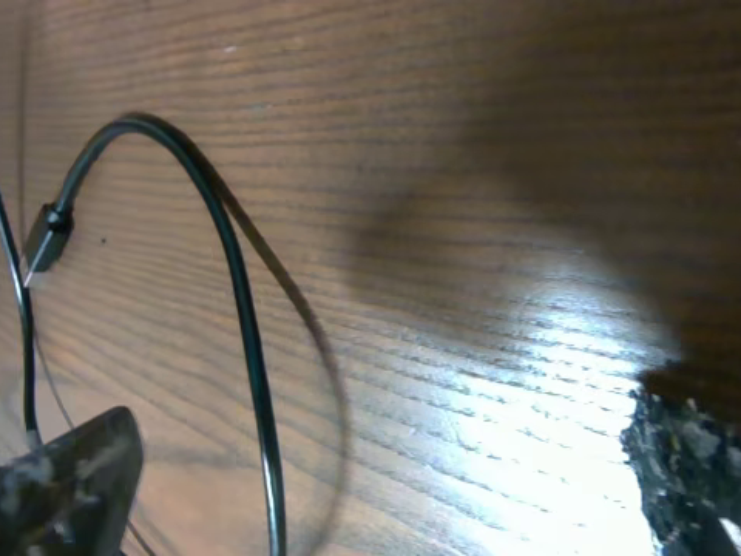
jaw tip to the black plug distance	17.4 centimetres
